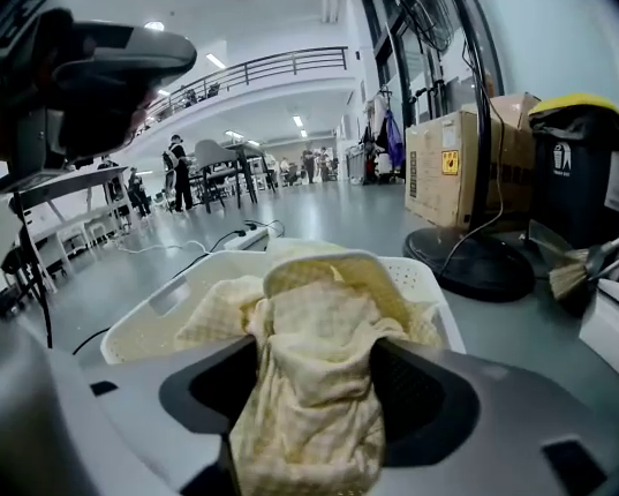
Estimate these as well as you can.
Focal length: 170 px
I need to know: is the surface at (189, 245) over 0.68 m from the camera?
Yes

The surface at (370, 162) and the surface at (374, 195): which one is nearer to the camera?
The surface at (374, 195)

For the surface at (232, 165) and the surface at (443, 275), which is farther from the camera?
The surface at (232, 165)

